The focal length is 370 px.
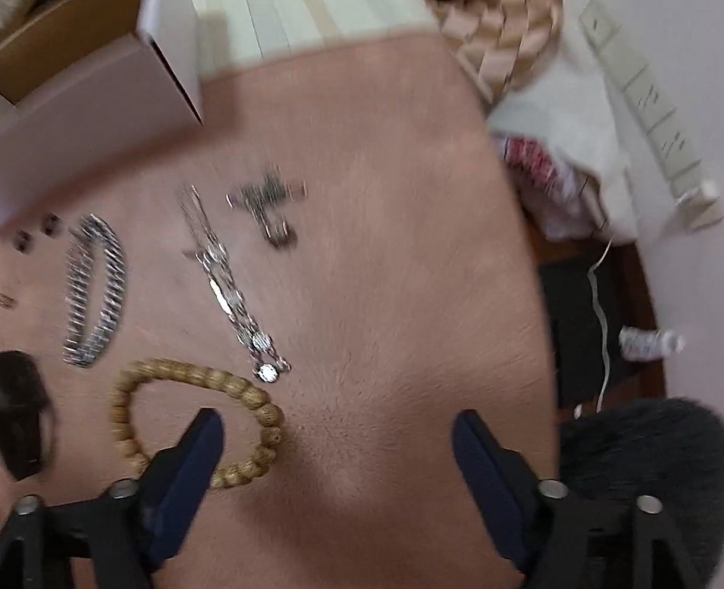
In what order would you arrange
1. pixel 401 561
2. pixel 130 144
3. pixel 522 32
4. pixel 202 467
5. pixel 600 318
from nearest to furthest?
pixel 202 467 < pixel 401 561 < pixel 130 144 < pixel 522 32 < pixel 600 318

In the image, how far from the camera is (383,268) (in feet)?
0.52

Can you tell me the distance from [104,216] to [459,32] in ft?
2.02

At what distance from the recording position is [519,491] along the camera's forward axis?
2.76 inches

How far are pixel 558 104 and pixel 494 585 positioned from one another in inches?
24.97

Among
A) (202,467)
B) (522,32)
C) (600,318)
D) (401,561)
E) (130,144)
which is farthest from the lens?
(600,318)

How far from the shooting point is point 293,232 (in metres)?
0.16

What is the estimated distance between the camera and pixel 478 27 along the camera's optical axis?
49.5 cm

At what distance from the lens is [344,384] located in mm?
151

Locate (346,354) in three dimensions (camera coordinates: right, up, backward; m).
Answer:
(-0.006, -0.025, -0.153)

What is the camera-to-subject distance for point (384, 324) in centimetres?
15.6

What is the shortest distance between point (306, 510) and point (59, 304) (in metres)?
0.17

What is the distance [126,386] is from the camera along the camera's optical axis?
0.478 feet

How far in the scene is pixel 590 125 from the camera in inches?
18.05

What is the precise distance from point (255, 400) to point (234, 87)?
0.17 meters

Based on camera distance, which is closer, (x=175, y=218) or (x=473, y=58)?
(x=175, y=218)

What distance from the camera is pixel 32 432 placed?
13.0 cm

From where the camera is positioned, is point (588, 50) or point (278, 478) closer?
point (278, 478)

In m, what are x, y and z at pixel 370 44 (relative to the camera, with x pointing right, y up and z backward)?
(0.007, 0.148, -0.181)

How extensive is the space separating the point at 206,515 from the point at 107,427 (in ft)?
0.22

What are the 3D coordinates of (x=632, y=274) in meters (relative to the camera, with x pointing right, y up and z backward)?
(0.533, 0.048, -0.578)

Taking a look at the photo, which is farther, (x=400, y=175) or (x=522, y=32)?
(x=522, y=32)

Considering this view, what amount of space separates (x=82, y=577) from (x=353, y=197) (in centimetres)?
27.6
